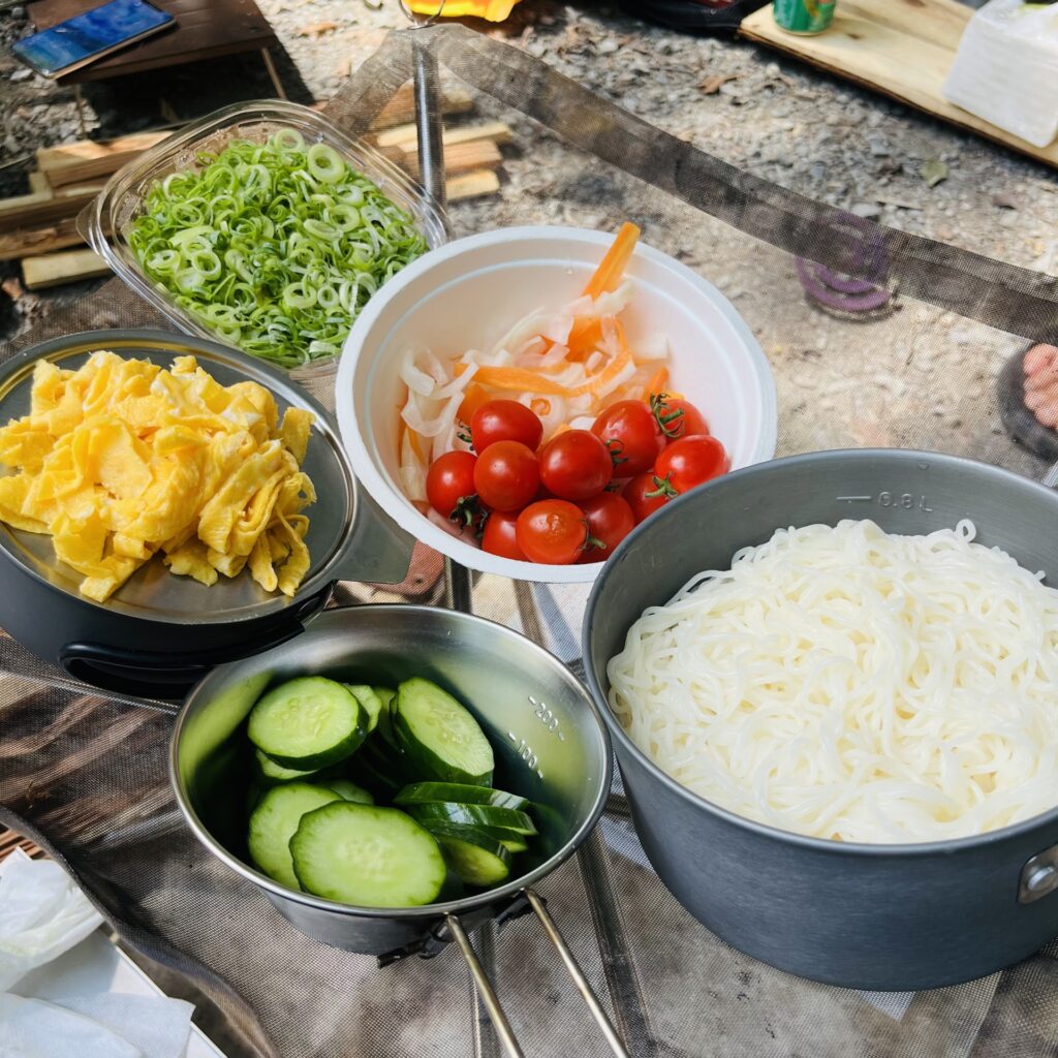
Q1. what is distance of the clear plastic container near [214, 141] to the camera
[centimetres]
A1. The depth is 69.9 centimetres.

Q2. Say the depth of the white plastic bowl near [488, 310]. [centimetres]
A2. The depth is 63.3 centimetres.

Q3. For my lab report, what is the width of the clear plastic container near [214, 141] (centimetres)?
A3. Close to 13.1 centimetres.

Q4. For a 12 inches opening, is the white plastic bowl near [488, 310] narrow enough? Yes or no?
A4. yes

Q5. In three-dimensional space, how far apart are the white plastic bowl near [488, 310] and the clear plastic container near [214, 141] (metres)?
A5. roughly 0.152 metres

